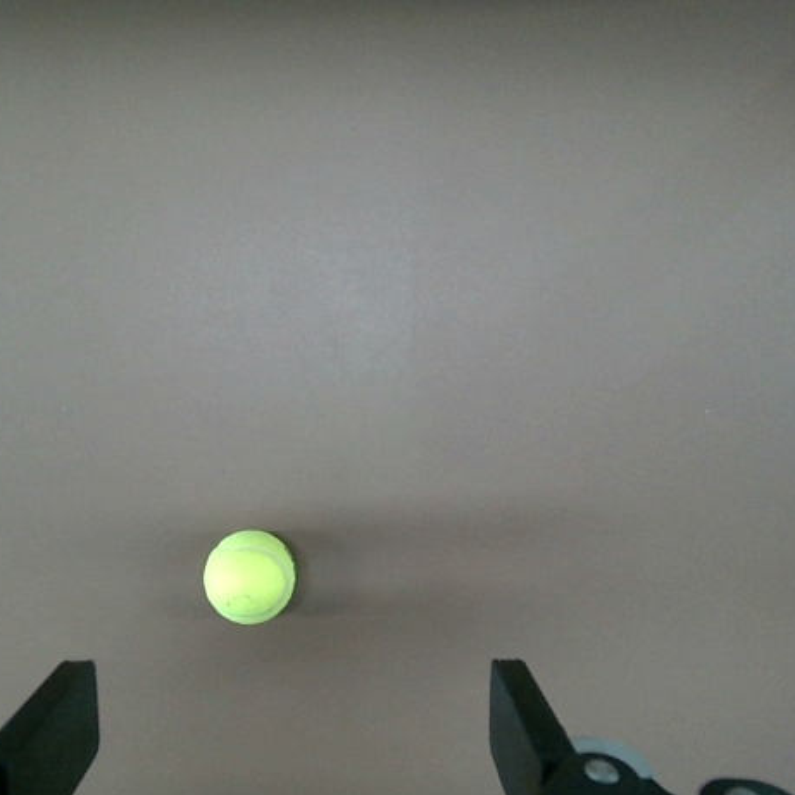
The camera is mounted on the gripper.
Should the jaws be shifted right to match up with the yellow-green tennis ball? (yes/no)
no
Robot self-check: advance 10 cm in gripper direction; still short of the yellow-green tennis ball? (yes/no)
yes
